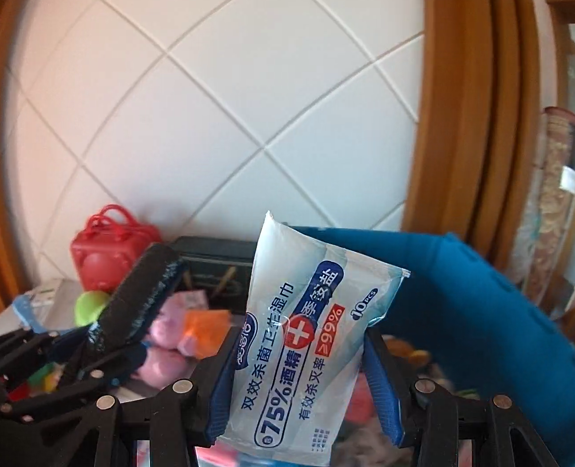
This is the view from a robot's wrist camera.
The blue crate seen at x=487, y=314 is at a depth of 39.0 centimeters.
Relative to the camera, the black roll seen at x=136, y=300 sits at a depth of 15.6 centimeters.
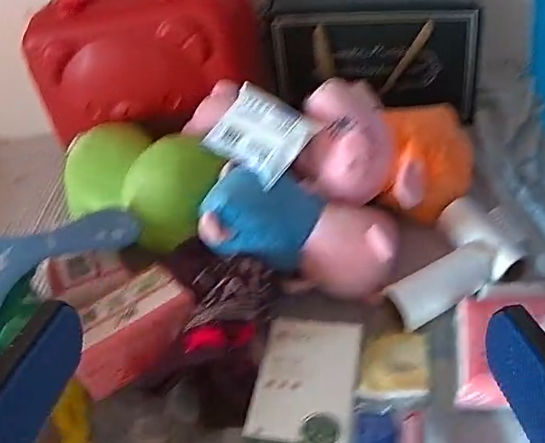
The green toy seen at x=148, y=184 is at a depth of 47.0 centimeters.
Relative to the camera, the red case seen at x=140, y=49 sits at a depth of 51.4 centimeters.
